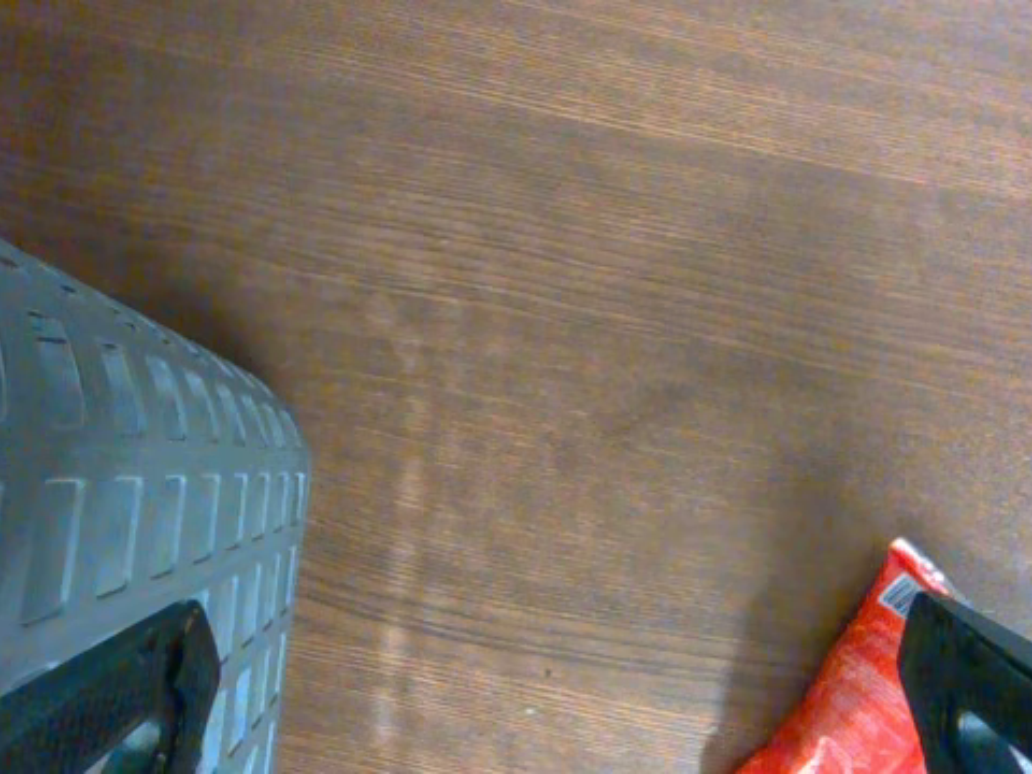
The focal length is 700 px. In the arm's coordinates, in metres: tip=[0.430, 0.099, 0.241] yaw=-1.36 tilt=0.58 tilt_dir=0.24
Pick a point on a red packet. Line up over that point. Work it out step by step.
Red packet: pixel (846, 734)
Where the gripper would land: (573, 519)
Error right in the picture ≈ 0.121 m
Error up in the picture ≈ -0.091 m
Picture right, in the arm's axes = (cos(yaw), sin(yaw)) = (cos(-1.36), sin(-1.36)) = (0.209, -0.978)
Picture up, in the arm's axes = (-sin(yaw), cos(yaw)) = (0.978, 0.209)
Move = error right × picture right + error up × picture up = 0.121 × (0.209, -0.978) + (-0.091) × (0.978, 0.209) = (-0.064, -0.137) m
New position = tip + move = (0.430, 0.099) + (-0.064, -0.137) = (0.366, -0.038) m
Length of the move = √((-0.064)² + (-0.137)²) = 0.151 m
Lined up before the move (within 0.02 m)? 0.151 ≥ 0.02, so no
